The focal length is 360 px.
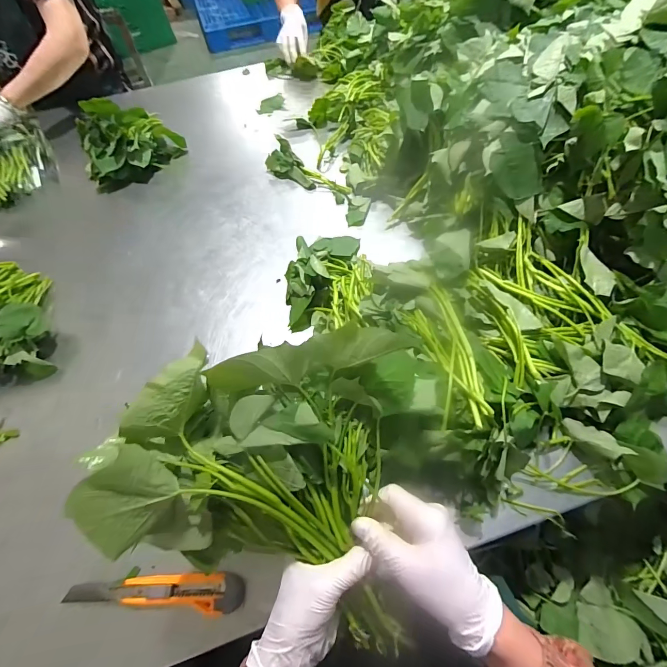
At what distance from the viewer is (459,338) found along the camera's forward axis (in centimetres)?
46.6

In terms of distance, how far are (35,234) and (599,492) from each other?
1.154m

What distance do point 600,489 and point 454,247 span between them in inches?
14.19

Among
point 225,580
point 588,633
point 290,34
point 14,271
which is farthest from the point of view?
point 290,34

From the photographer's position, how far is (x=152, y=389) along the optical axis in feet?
0.946

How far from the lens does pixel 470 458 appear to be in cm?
39.2

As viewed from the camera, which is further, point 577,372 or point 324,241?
point 324,241

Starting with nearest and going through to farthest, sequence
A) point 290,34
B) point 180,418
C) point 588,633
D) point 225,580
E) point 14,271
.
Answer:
point 180,418 < point 225,580 < point 588,633 < point 14,271 < point 290,34

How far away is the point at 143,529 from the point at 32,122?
918mm

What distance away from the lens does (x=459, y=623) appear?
276 mm

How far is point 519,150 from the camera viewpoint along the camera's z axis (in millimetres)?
515

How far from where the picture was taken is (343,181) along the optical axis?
76.2 centimetres

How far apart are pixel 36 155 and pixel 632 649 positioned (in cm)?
136.7

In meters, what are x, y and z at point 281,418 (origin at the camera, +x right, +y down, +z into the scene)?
(-0.046, 0.075, 0.314)

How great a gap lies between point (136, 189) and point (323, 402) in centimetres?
69.4

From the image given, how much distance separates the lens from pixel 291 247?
68.0 centimetres

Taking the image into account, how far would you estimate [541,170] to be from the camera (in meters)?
0.525

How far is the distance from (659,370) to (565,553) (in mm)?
341

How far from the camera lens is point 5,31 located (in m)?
0.782

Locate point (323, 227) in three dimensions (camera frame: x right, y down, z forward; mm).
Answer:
(-19, -207, 700)

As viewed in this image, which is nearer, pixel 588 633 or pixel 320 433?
pixel 320 433

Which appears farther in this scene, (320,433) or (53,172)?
(53,172)

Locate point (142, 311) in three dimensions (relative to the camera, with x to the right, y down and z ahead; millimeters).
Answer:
(-323, -37, 605)
